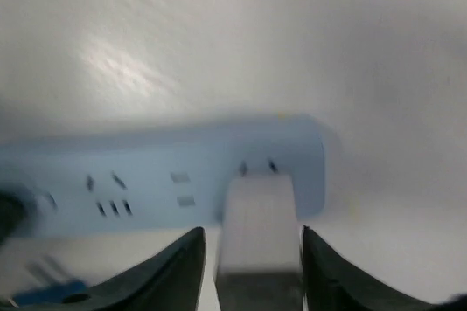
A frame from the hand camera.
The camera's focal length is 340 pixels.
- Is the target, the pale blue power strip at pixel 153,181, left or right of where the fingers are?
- The pale blue power strip at pixel 153,181? left.
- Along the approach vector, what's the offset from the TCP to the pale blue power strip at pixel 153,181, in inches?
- The pale blue power strip at pixel 153,181: 0.8 inches.
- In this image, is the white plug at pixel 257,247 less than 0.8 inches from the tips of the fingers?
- Nope
